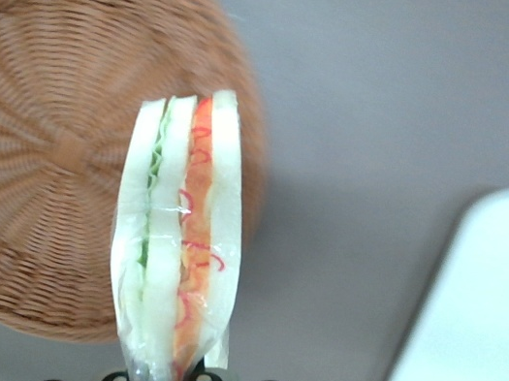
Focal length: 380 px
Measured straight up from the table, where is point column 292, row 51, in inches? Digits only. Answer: 0.0
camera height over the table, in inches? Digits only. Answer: 11.9
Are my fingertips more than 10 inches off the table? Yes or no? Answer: no
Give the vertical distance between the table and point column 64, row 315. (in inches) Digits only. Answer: 1.7
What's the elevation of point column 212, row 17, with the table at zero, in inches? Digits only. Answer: 2.3
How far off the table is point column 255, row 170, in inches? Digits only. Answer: 2.3
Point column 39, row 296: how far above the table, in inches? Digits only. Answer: 1.3
